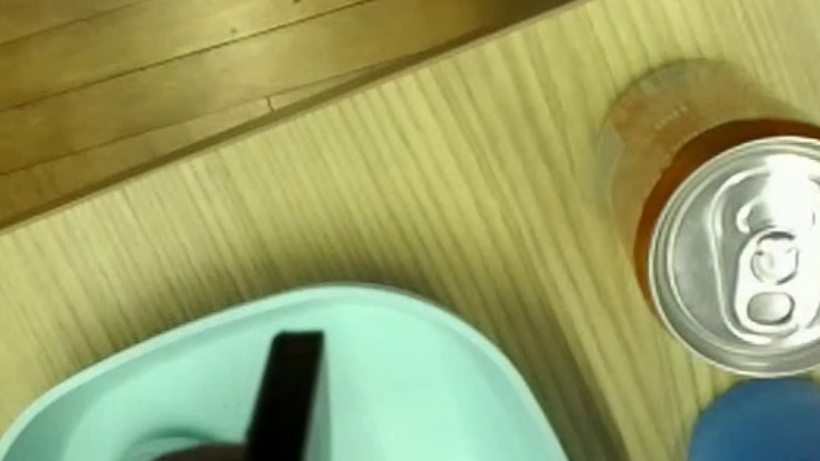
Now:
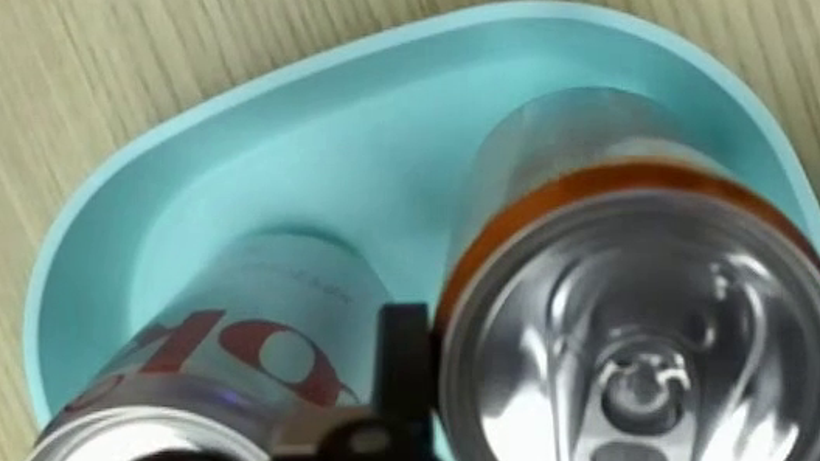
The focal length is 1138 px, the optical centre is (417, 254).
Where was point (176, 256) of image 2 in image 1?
[91, 456]
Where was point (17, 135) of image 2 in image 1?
out of view
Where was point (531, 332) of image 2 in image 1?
out of view
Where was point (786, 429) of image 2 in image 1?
out of view
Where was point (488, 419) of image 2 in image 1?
out of view
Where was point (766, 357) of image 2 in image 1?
out of view
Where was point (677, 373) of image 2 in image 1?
out of view
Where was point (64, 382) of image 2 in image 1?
out of view
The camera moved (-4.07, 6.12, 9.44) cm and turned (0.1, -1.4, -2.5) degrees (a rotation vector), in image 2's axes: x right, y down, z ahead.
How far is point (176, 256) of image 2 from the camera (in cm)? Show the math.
In image 1: (91, 456)
Lens distortion: small
With the camera's turn undone = (91, 456) rotated by (-0.1, 1.4, 2.5) degrees = (112, 443)
Disparity in y = 443 - 256 = 187 px
Pixels from centre = 443 - 254 = 189 px
Depth = (focal length × move down - pixels from centre × move ahead) / disparity = (1138 × 6.12 - 189 × 9.44) / 187 = (6964.56 - 1784.16) / 187 = 5180.4 / 187 = 27.7 cm
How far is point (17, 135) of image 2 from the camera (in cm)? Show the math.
In image 1: out of view, so can't triangulate
Depth ≈ 28.5 cm
